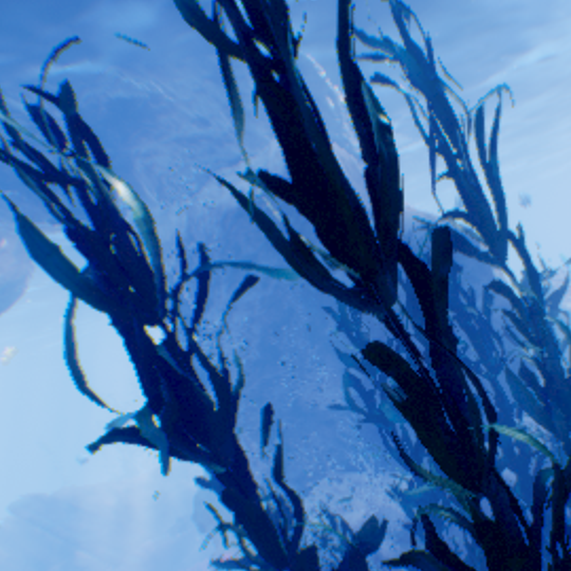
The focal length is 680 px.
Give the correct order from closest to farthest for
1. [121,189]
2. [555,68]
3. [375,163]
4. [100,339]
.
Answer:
[375,163], [121,189], [555,68], [100,339]

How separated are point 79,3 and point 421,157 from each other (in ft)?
77.1

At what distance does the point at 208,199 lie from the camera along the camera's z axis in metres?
14.7

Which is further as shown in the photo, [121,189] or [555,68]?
[555,68]

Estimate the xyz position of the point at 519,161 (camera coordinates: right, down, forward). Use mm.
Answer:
(16168, -8325, 45696)

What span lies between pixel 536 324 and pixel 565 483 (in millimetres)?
3500

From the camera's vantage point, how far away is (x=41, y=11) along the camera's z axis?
518 inches

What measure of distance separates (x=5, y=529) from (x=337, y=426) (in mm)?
21492

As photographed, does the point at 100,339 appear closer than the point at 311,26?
No

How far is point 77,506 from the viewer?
29.4 metres

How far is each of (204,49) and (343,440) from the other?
893 cm

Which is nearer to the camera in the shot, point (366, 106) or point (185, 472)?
point (366, 106)

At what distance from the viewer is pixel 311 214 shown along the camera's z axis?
8.76 ft

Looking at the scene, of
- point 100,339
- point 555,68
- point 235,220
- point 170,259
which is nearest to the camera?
point 235,220

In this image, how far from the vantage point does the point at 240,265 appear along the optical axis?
422 cm

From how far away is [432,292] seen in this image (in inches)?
110

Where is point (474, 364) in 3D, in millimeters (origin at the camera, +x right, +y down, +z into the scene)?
(2378, 998, 8110)

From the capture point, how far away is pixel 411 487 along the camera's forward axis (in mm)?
8134

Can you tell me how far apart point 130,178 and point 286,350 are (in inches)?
199

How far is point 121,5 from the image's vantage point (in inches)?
535

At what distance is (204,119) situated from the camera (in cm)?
1602

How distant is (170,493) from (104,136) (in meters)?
18.6

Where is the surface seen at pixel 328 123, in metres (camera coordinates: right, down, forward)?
(1.26, -3.88, 17.71)
